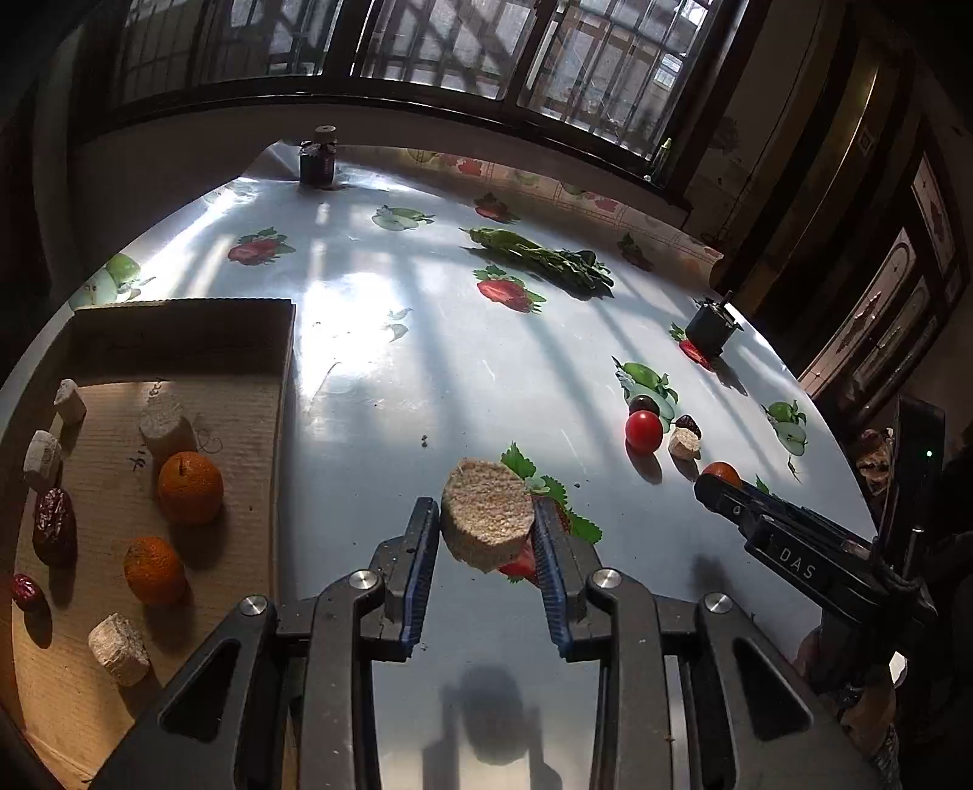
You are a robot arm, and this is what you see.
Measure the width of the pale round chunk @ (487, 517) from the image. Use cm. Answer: 2.7 cm
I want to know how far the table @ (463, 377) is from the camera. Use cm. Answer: 26.1 cm
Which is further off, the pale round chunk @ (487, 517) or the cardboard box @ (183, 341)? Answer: the cardboard box
